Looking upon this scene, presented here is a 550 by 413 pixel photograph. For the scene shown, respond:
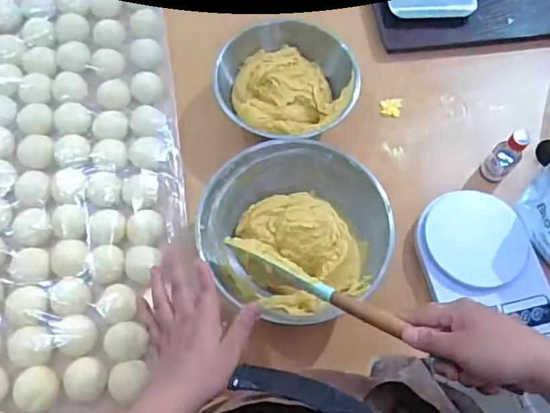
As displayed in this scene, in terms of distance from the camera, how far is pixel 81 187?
2.149 ft

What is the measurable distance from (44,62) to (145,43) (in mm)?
150

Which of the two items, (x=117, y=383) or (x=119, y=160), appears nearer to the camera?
(x=117, y=383)

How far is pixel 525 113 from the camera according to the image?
738 millimetres

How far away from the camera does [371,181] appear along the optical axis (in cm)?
60.1

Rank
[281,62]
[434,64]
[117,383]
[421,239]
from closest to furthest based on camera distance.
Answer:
[117,383] → [421,239] → [281,62] → [434,64]

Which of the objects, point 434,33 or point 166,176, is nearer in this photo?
point 166,176

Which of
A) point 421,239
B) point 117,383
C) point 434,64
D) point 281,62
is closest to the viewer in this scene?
point 117,383

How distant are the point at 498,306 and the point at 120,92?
573 millimetres

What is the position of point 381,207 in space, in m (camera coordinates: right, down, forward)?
(0.124, 0.001, 0.595)

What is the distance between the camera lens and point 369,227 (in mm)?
611

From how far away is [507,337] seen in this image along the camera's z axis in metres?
0.410

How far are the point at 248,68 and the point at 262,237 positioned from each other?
0.252 meters

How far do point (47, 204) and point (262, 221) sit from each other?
275 millimetres

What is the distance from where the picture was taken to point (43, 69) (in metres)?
0.742

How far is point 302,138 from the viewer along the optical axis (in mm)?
623

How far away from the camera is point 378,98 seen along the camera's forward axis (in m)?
0.744

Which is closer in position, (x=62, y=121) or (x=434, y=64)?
(x=62, y=121)

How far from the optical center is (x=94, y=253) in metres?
0.609

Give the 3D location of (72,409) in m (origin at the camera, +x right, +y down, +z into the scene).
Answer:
(-0.222, 0.223, 0.559)

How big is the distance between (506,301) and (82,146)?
572 millimetres

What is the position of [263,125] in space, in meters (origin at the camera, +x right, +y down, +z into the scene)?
(-0.015, -0.109, 0.681)

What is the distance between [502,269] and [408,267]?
0.110m
